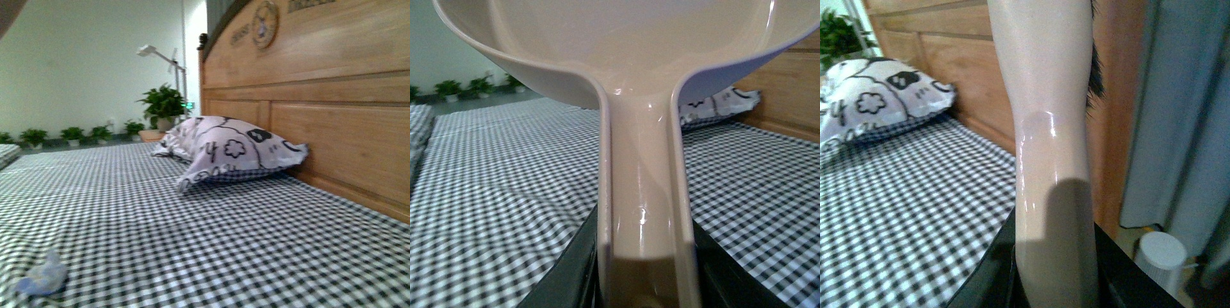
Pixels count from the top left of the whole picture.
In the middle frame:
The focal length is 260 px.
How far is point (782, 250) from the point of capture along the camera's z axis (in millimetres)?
412

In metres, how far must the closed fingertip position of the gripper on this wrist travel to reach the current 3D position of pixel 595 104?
0.049

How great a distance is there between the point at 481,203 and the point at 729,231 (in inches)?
20.11

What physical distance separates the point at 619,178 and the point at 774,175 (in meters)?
0.654

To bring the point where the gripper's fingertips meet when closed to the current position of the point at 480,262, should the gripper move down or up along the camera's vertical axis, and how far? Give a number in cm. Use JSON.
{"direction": "down", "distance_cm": 13.9}

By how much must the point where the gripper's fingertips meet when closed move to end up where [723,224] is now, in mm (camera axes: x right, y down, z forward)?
(197, 104, 379)

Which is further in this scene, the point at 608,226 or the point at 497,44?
the point at 497,44

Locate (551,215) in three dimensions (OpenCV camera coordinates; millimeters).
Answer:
(-124, 113, 503)

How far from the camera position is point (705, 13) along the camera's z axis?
174 millimetres

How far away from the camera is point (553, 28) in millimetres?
174

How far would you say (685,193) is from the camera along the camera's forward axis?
0.263ft

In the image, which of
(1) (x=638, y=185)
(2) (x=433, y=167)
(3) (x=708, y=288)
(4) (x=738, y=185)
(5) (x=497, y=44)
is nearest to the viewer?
(3) (x=708, y=288)

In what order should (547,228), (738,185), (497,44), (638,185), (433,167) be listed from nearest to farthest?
1. (638,185)
2. (497,44)
3. (547,228)
4. (738,185)
5. (433,167)

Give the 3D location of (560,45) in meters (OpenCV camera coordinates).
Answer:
(-0.036, -0.076, 0.172)

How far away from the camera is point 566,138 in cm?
90.4

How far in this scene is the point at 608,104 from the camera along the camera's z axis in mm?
97

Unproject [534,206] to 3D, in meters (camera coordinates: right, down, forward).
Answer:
(-0.170, 0.102, 0.537)

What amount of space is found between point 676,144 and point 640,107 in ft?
0.096

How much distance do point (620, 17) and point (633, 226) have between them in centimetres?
14.8

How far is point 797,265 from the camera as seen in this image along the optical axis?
0.384 meters

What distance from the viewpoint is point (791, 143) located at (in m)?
0.771

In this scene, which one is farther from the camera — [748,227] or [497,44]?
[748,227]

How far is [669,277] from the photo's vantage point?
7.6cm

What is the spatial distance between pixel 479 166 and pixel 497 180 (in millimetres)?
136

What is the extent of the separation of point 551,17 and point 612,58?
0.052 meters

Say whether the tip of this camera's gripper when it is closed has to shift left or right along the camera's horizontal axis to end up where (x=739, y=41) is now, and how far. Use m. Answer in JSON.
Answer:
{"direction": "right", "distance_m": 0.077}

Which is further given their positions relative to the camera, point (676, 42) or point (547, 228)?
point (547, 228)
